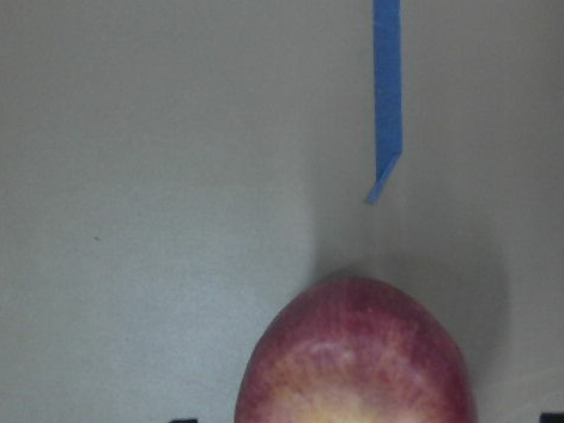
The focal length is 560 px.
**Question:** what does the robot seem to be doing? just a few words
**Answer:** probably reaching for an apple

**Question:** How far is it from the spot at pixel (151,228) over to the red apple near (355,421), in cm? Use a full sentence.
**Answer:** The vector from the spot at pixel (151,228) to the red apple near (355,421) has a length of 11.0 centimetres.

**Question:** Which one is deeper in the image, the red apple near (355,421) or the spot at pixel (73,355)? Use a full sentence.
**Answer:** Between the spot at pixel (73,355) and the red apple near (355,421), the more distant from the lens is the spot at pixel (73,355).

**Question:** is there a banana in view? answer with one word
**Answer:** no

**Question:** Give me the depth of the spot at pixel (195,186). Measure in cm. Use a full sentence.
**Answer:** The range from the camera to the spot at pixel (195,186) is 21.5 centimetres.

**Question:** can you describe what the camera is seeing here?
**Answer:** a dark red apple with a yellowish patch sits at the bottom of the view, partly cut off by the edge, on a plain grey surface. a strip of blue tape with a folded end runs down from the top, and small dark bits poke in at the bottom edge on either side of the apple.

